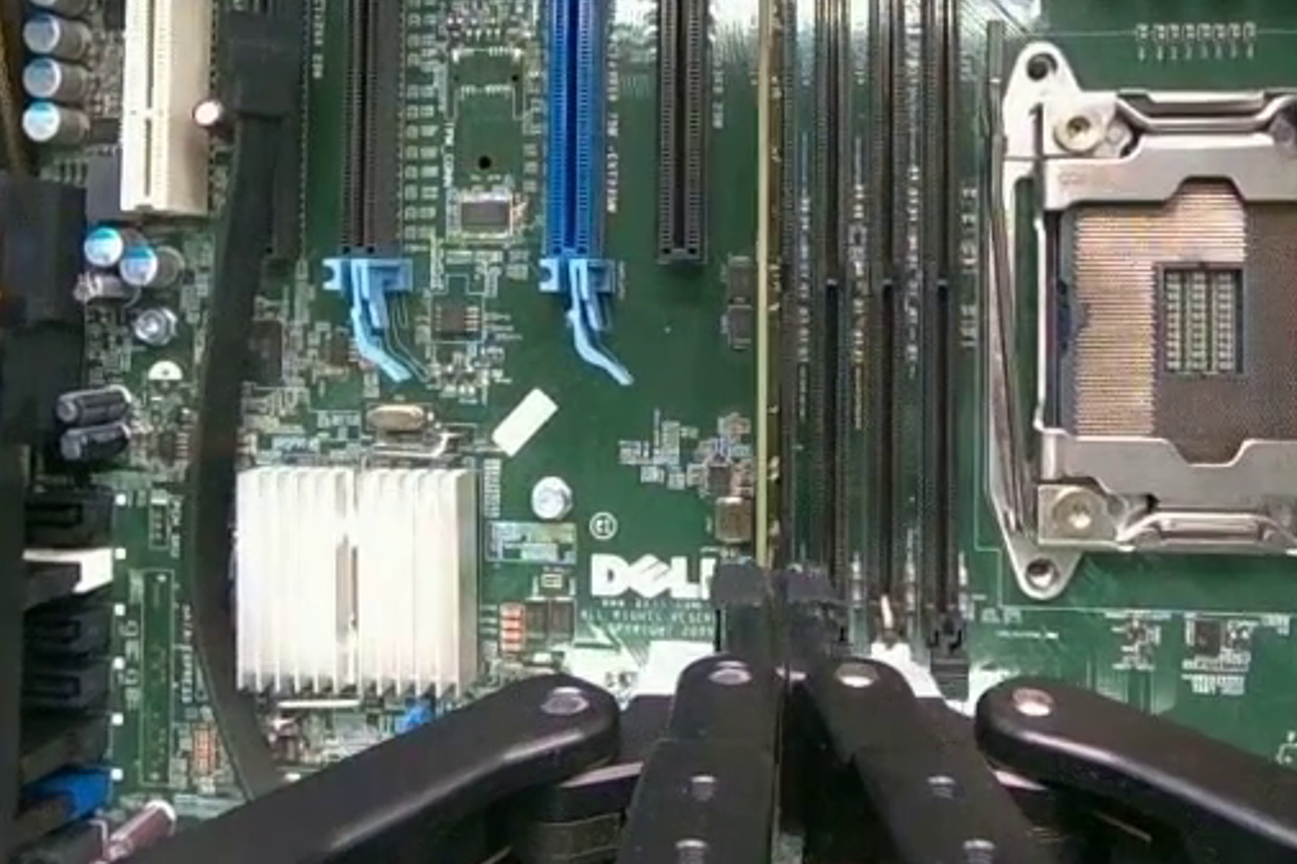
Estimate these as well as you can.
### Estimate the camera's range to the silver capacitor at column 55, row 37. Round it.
20 centimetres.

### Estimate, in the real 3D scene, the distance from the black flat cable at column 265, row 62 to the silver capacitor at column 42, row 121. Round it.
6 centimetres.

